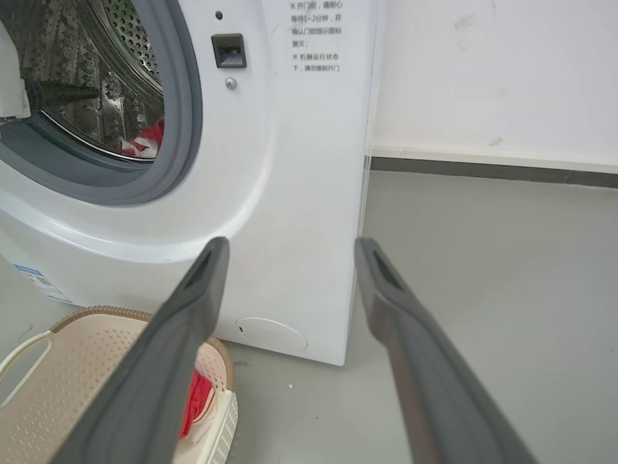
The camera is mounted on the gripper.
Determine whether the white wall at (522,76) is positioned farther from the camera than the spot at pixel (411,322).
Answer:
yes
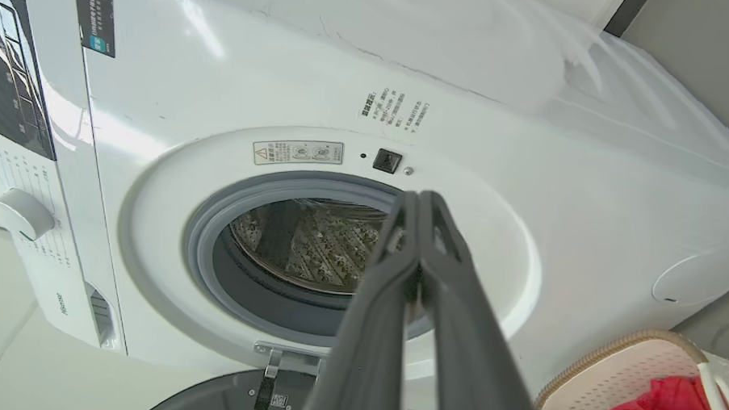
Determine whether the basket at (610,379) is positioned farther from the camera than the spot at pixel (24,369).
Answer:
no
